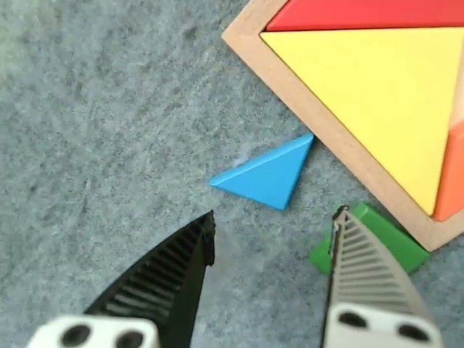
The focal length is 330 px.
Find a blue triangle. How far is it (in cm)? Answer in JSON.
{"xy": [264, 176], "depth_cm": 13.4}
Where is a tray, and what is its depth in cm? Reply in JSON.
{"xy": [326, 124], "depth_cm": 12.4}
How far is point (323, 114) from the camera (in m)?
0.123
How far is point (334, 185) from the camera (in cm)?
14.0
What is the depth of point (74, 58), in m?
0.137
